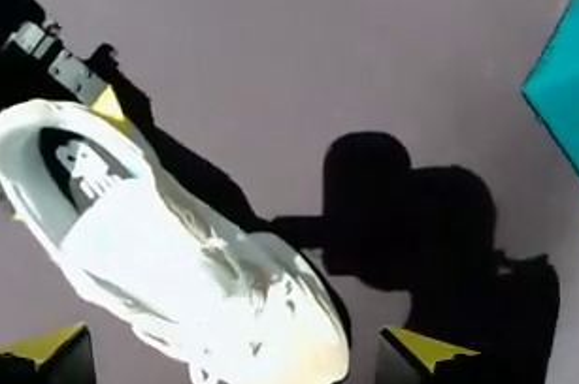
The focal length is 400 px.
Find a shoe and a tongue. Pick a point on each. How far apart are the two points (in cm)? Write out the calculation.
Shoe: pixel (219, 298), depth ≈ 20.8 cm
Tongue: pixel (127, 241), depth ≈ 19.8 cm
Difference in the image plane ≈ 5.7 cm
Depth difference = 20.8 - 19.8 = 1.0 cm
Distance = sqrt(difference in the image plane^2 + depth difference^2) = sqrt(5.7^2 + 1.0^2) = 5.8 cm
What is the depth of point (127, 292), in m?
0.21
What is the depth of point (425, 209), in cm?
30.0
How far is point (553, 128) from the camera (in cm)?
28.5
